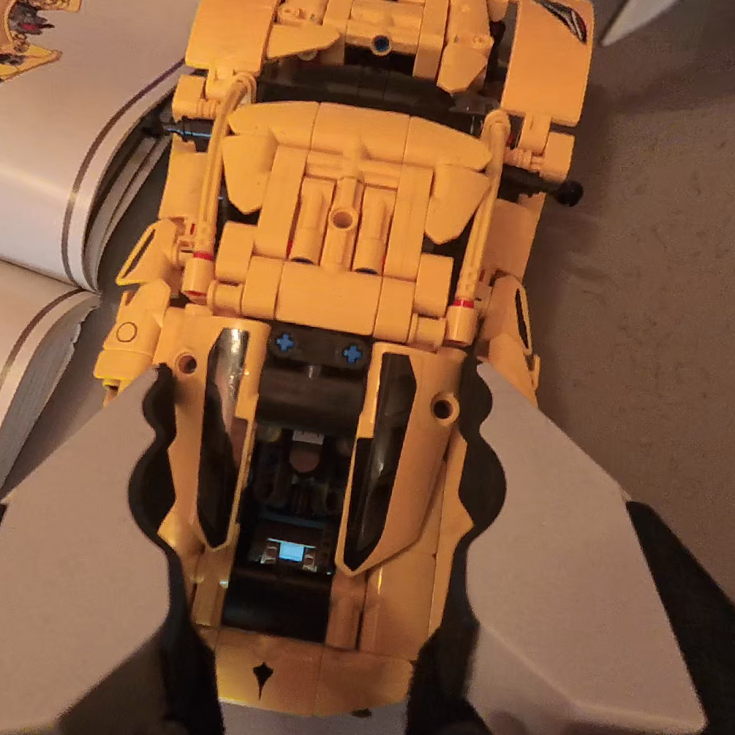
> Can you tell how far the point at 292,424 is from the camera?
I'd say 13.5 centimeters.
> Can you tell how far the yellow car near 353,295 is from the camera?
I'd say 14.2 centimeters.
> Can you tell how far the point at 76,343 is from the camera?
I'd say 20.2 centimeters.
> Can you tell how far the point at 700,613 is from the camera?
I'd say 7.4 centimeters.
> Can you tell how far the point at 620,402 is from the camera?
I'd say 21.0 centimeters.
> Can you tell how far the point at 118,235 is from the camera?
I'd say 21.8 centimeters.
